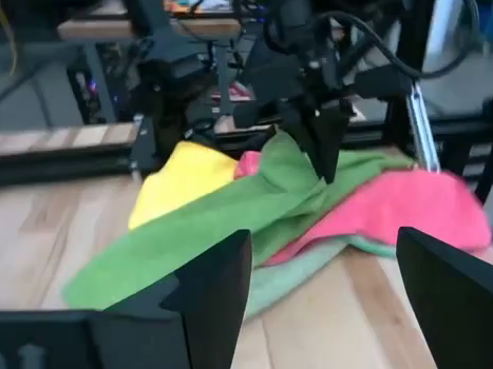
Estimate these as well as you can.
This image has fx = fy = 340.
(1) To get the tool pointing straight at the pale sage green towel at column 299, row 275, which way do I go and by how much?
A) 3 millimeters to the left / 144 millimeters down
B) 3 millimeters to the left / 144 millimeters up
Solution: A)
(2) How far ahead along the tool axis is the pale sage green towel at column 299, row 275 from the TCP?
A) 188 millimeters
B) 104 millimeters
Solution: A)
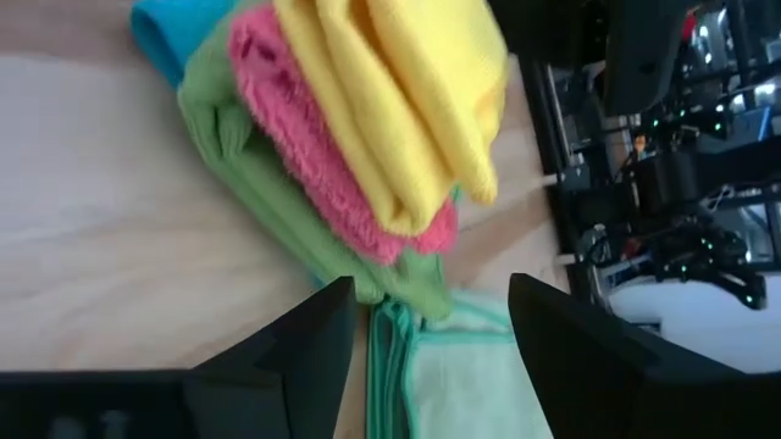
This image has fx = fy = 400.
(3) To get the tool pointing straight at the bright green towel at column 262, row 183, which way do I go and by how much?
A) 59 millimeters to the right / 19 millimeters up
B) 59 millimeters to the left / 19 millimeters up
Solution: B)
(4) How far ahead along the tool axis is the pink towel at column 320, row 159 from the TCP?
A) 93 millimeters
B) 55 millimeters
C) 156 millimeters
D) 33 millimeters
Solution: D)
